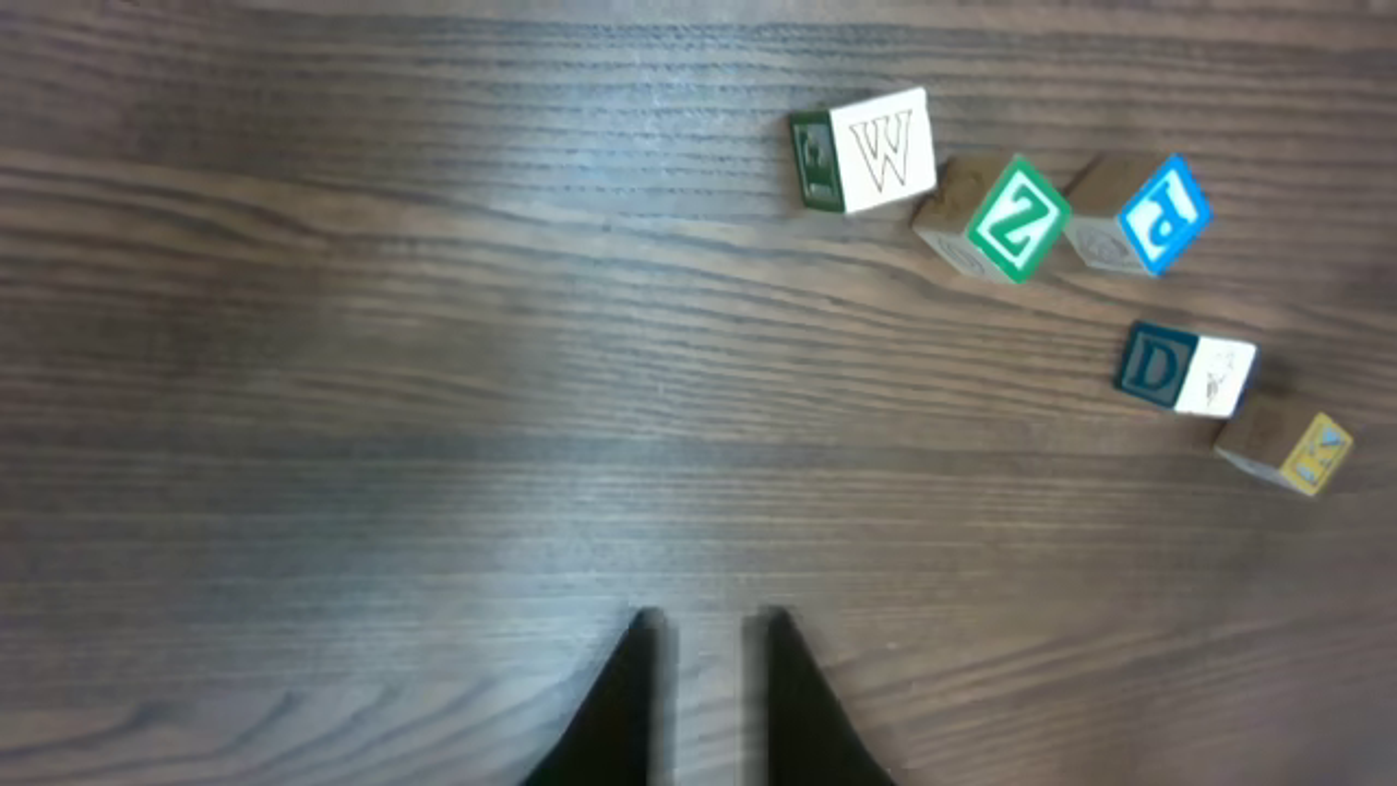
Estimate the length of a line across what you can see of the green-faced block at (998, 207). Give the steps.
True span: about 3.8 cm
Edge pixels: (959, 267), (1029, 162)
Apparent span = sqrt((1029 - 959)^2 + (267 - 162)^2) = 126 px
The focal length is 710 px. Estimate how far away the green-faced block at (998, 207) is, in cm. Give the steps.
Depth = focal length * true span / apparent span = 710 * 3.8 / 126 = 21.4 cm
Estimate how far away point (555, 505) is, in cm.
23.7
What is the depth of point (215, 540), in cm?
20.9
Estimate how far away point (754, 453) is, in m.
0.252
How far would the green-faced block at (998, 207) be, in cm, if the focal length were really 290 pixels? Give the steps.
Depth = focal length * true span / apparent span = 290 * 3.8 / 126 = 8.7 cm
